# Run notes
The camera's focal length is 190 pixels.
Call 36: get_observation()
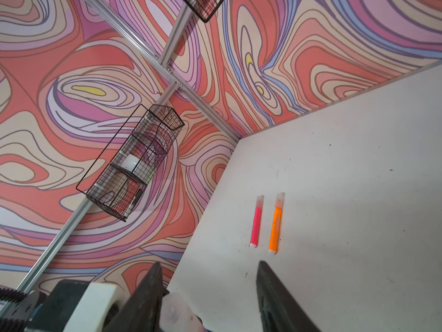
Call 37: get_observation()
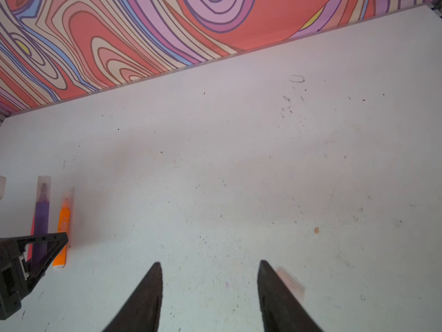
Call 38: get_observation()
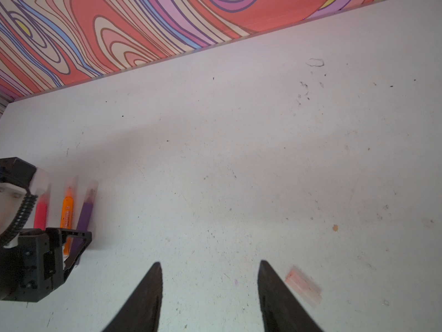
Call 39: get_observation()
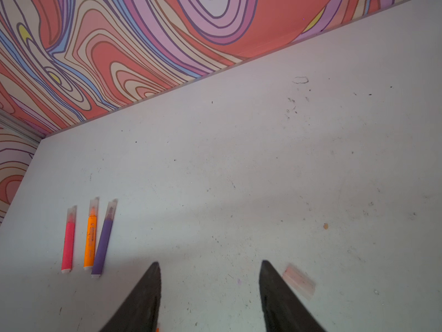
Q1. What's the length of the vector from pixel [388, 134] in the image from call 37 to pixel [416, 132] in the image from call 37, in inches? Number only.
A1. 1.3

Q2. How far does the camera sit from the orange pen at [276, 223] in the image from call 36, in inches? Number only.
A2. 17.1

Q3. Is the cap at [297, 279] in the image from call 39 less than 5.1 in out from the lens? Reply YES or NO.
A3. NO.

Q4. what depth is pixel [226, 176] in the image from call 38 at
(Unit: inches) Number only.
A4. 11.7

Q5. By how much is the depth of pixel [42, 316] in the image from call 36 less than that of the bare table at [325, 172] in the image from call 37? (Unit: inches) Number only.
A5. 7.6

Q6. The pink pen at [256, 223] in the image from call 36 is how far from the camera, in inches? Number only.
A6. 18.9

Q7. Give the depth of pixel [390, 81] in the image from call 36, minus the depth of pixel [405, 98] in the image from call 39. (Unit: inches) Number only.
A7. 5.6

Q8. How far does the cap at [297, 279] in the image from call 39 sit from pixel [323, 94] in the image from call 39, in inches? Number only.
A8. 11.8

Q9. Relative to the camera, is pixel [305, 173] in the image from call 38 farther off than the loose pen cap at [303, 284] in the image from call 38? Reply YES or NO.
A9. YES.

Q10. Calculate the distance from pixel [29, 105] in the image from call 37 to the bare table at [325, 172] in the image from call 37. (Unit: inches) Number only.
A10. 32.7

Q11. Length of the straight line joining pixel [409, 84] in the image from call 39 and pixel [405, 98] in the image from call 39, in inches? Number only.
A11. 1.2

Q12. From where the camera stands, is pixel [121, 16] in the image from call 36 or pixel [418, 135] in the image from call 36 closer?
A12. pixel [418, 135] in the image from call 36

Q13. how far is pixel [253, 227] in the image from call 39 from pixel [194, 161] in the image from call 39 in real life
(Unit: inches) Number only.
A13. 6.5

